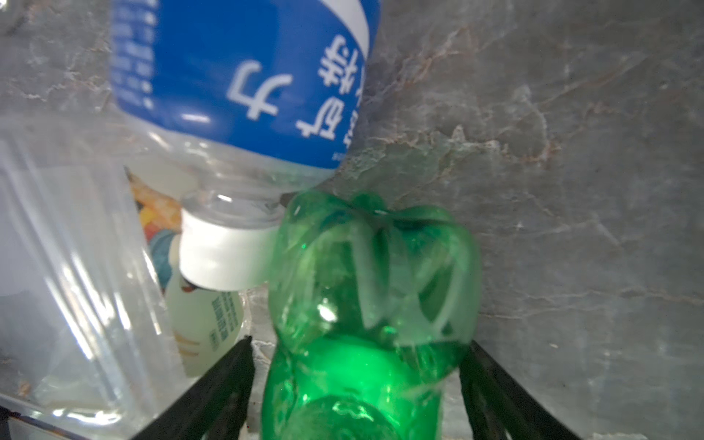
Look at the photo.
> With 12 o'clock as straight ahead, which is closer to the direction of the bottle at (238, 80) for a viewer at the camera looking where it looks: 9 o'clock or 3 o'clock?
9 o'clock
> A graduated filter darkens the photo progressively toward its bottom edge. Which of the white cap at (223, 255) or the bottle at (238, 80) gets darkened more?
the white cap
